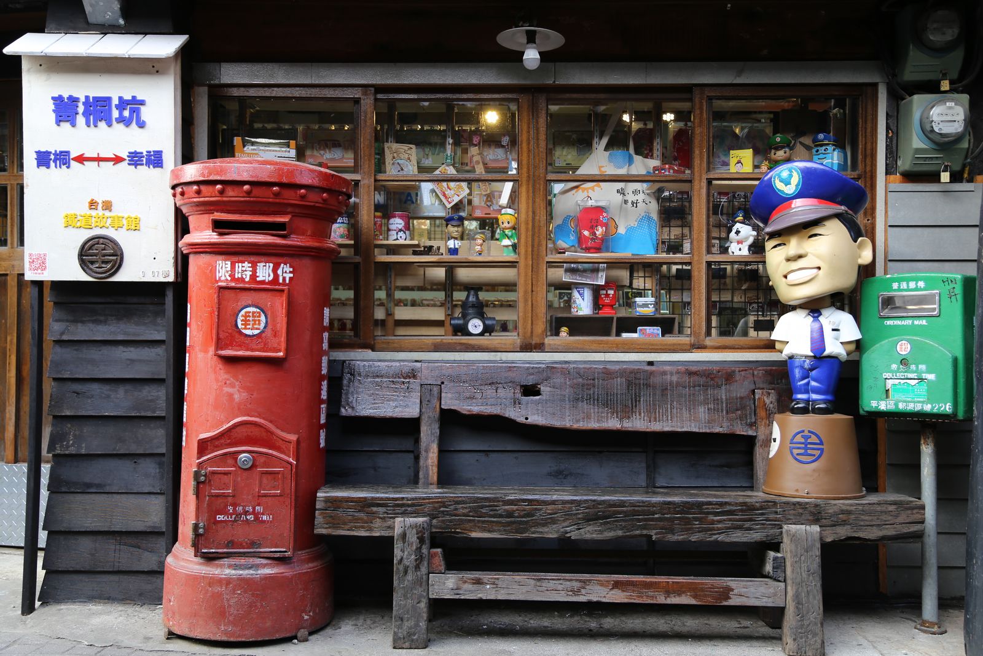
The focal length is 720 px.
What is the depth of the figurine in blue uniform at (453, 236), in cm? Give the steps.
Edge pixels: (454, 213), (454, 255)
Real size ≈ 25.6 cm
Size in pixels = 255 - 213 = 42 px
Distance = focal length · real size / size in pixels = 720 · 25.6 / 42 = 438.9 cm
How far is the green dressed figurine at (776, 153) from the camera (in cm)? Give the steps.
Edge pixels: (778, 133), (766, 172)
Real size ≈ 24.1 cm
Size in pixels = √((778 - 766)² + (172 - 133)²) = 41 px
Distance = focal length · real size / size in pixels = 720 · 24.1 / 41 = 423.2 cm
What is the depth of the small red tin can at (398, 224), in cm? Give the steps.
Edge pixels: (399, 211), (399, 240)
Real size ≈ 17.6 cm
Size in pixels = 240 - 211 = 29 px
Distance = focal length · real size / size in pixels = 720 · 17.6 / 29 = 437.0 cm
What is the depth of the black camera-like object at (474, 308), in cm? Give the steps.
Edge pixels: (473, 286), (473, 336)
Real size ≈ 29.9 cm
Size in pixels = 336 - 286 = 50 px
Distance = focal length · real size / size in pixels = 720 · 29.9 / 50 = 430.6 cm
